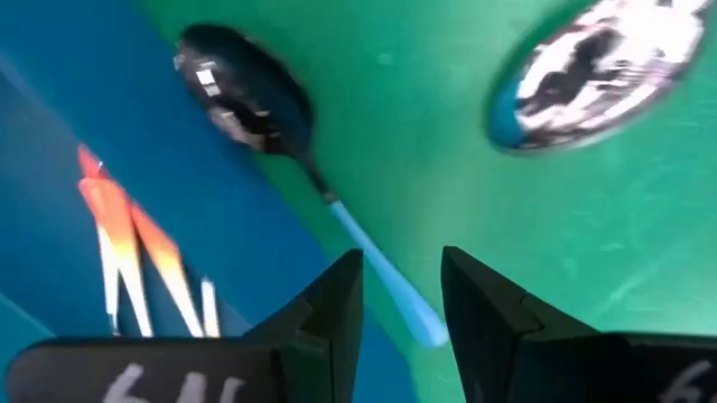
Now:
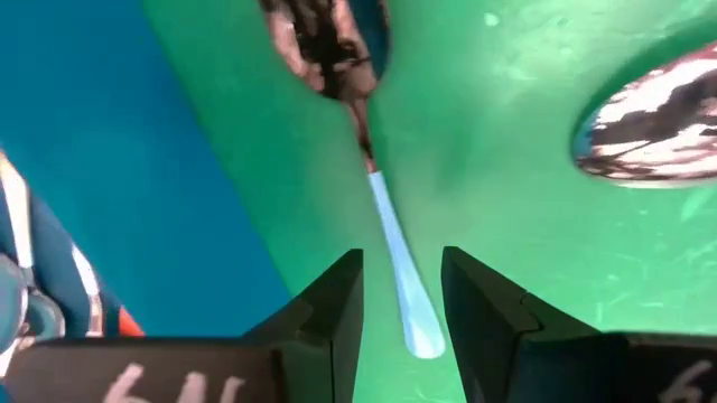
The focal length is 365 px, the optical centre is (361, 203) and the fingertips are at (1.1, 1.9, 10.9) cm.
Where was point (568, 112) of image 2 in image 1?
[477, 100]
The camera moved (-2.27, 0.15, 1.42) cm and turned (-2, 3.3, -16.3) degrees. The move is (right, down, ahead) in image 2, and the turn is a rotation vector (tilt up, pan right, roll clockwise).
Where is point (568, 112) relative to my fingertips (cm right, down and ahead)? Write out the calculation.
Same point in image 1: (477, 100)
Lens distortion: small
With the camera's turn undone = (477, 100) rotated by (2, -3.3, 16.3) degrees = (481, 122)
Parallax in x = 481 − 568 = -87 px
Pixels from centre = 481 − 361 = 120 px
Depth = (focal length × move right − pixels from centre × move ahead) / parallax = (365 × (-2.27) − 120 × 1.42) / (-87) = (-828.55 − 170.4) / (-87) = -998.95 / (-87) = 11.5 cm
Right of the camera = (x − centre x) × depth / focal length = (568 − 361) × 11.5 / 365 = 6.5 cm
Down from the camera = (y − centre y) × depth / focal length = (112 − 203) × 11.5 / 365 = -2.9 cm
Offset = (right, down, depth) − fingertips = (6.5, -2.9, 11.5) − (1.1, 1.9, 10.9) = (5.4, -4.8, 0.6) cm
Is that point where the fingertips would close? no
